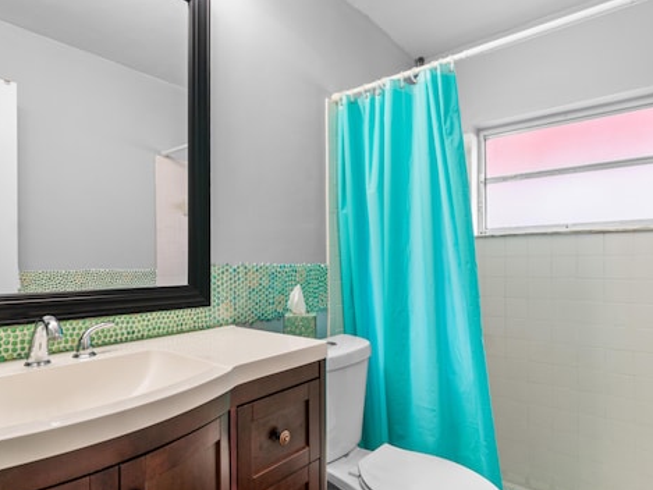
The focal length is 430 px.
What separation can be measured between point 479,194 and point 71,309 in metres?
2.15

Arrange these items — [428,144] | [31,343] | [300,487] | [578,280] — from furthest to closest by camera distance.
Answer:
1. [578,280]
2. [428,144]
3. [300,487]
4. [31,343]

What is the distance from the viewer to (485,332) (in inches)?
94.4

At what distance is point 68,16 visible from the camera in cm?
111

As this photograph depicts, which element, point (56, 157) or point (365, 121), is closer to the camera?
point (56, 157)

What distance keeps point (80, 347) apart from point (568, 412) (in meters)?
2.17

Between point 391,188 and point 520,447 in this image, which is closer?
point 391,188

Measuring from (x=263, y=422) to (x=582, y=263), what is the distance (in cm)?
179

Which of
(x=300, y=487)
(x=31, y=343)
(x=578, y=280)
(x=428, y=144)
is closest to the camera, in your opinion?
(x=31, y=343)

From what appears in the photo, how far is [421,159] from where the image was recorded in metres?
1.67

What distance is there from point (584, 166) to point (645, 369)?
0.99m

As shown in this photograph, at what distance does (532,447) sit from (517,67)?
196 centimetres

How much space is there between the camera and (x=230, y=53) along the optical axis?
1498 millimetres

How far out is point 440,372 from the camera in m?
1.65

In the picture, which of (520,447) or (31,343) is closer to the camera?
(31,343)

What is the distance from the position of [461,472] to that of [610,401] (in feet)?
3.47

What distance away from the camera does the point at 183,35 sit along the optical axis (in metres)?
1.35

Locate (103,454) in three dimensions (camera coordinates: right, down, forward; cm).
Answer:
(-34, 32, 63)

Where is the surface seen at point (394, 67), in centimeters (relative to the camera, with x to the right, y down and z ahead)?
(37, -99, 242)

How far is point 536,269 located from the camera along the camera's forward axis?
7.33ft

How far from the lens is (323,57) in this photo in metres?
1.92

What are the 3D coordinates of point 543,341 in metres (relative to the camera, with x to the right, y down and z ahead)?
(1.08, 0.48, 2.21)

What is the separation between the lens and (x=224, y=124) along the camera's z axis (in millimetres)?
1467
